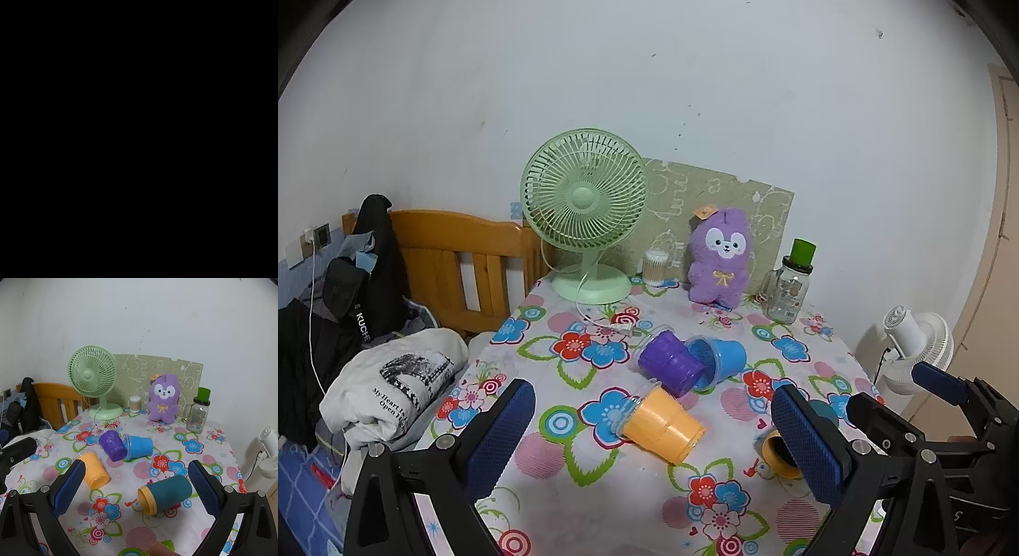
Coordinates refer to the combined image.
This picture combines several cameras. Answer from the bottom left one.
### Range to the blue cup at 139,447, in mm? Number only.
353

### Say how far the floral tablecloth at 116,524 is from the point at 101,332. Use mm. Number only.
774

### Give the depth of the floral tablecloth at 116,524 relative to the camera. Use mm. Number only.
196

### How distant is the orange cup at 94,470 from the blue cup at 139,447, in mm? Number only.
138

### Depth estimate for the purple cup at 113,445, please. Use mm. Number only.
346

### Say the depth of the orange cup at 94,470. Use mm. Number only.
262

